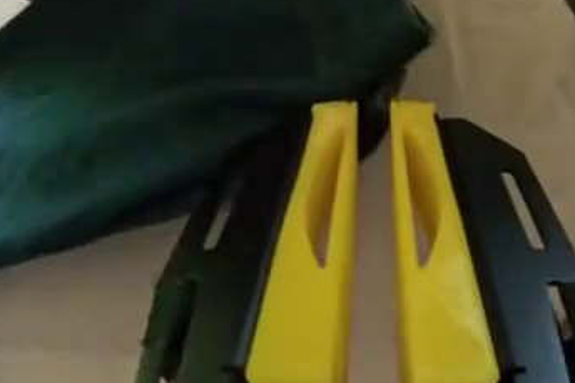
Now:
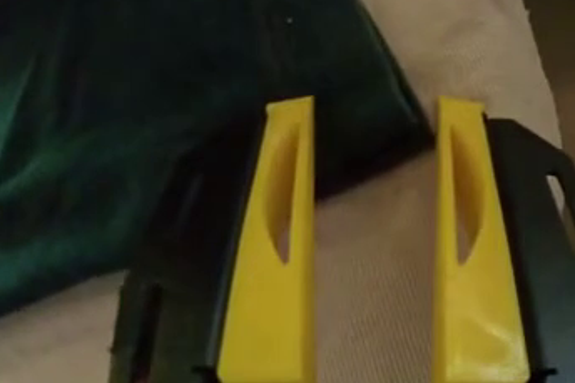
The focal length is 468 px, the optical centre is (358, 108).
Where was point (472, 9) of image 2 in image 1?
[548, 98]
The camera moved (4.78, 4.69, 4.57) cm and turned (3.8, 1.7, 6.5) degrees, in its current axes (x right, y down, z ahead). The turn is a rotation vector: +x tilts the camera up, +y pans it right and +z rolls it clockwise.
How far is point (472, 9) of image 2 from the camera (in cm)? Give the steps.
Match in image 1: (548, 98)
Lens distortion: too large to triangulate
Depth by eye: about 21.6 cm
